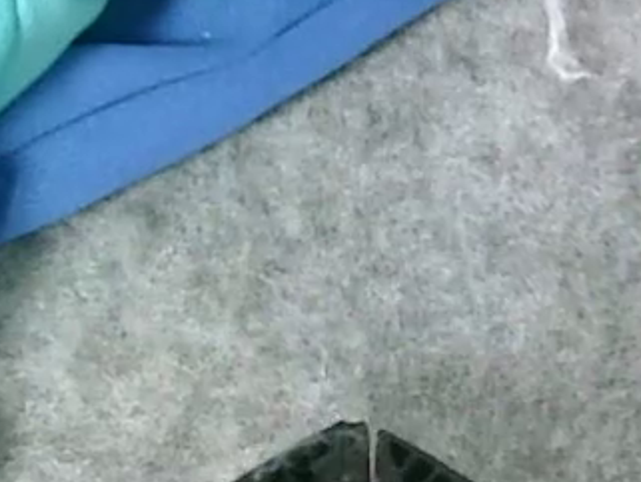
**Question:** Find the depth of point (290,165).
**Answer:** 14.3 cm

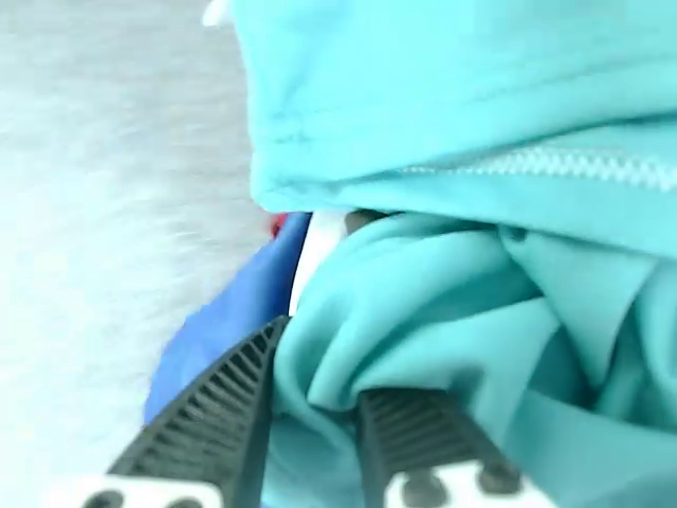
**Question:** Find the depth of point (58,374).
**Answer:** 30.4 cm

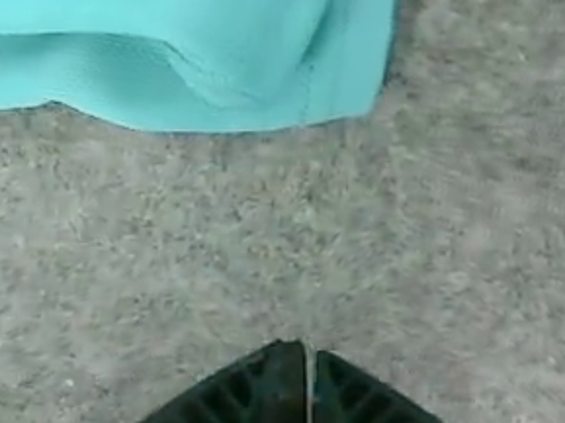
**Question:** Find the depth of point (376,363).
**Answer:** 24.9 cm

